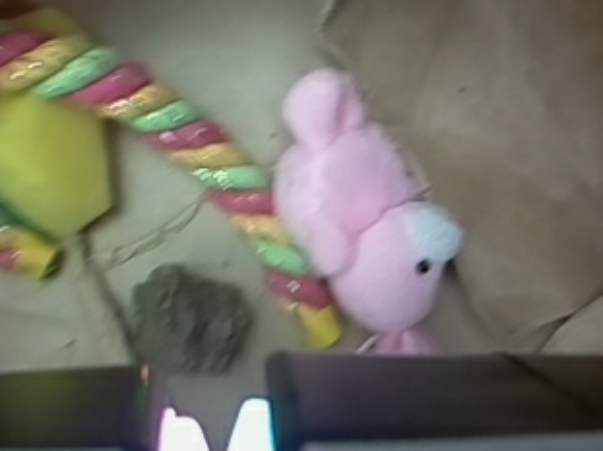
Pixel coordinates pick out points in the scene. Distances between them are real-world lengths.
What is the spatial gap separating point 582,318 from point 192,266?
127 mm

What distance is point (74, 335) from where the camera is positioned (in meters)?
0.207

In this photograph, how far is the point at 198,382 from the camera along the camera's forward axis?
0.701 ft

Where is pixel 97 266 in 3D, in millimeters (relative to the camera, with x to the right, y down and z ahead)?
(-68, 14, 210)

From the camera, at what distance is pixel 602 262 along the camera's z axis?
22.1 centimetres

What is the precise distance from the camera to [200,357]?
0.689 ft

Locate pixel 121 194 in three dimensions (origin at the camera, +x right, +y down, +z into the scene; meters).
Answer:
(-0.060, -0.010, 0.210)

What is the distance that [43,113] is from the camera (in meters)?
0.168

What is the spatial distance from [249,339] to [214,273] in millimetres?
25

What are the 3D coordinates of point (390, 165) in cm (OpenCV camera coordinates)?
(2.6, -1.8, 19.4)

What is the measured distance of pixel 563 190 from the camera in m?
0.224

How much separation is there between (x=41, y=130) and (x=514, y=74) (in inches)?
6.05

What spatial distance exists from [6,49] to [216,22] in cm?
8.1

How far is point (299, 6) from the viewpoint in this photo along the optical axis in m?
0.218

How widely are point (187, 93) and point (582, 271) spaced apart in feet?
0.465

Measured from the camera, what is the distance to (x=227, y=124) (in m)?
0.216

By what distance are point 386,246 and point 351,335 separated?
0.141 ft

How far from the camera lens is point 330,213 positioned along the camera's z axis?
0.186 metres
